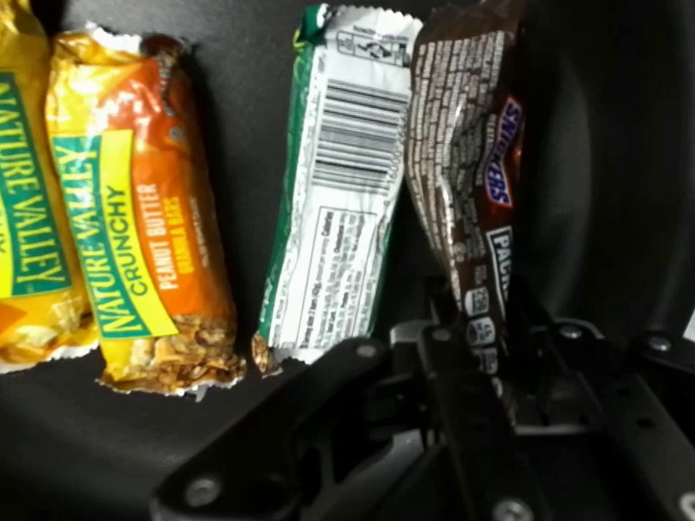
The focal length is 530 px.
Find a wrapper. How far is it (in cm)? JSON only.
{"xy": [123, 129], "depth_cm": 15.4}
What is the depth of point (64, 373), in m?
0.196
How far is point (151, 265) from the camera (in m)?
0.167
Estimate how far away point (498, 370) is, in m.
0.147
